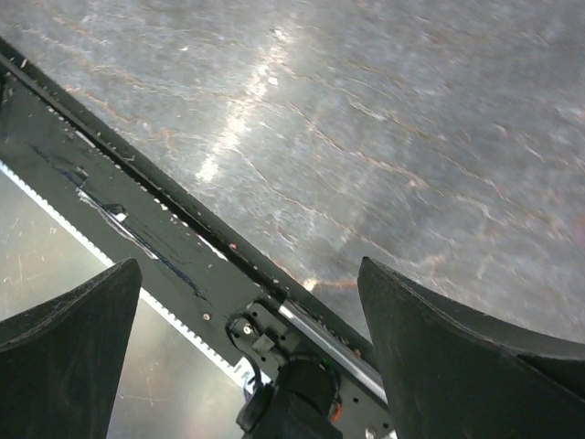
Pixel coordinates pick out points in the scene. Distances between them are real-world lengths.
<question>What is the distance between the point at (455, 219) and the point at (218, 294), measured point to point?</question>
<answer>approximately 26.0 centimeters</answer>
<question>From this vantage point, how far off is the point at (314, 219)?</question>
<answer>approximately 39.6 centimeters</answer>
<question>Say whether the point at (423, 76) sits closer to the lens than the point at (522, 333) does. Answer yes or no.</question>
<answer>no</answer>
<question>Measure how far the point at (423, 76) and the point at (423, 121) are from each other.</question>
<answer>approximately 3.6 centimeters</answer>
<question>Which would the camera see as farther away: the point at (260, 370) or the point at (423, 121)?</question>
<answer>the point at (260, 370)</answer>
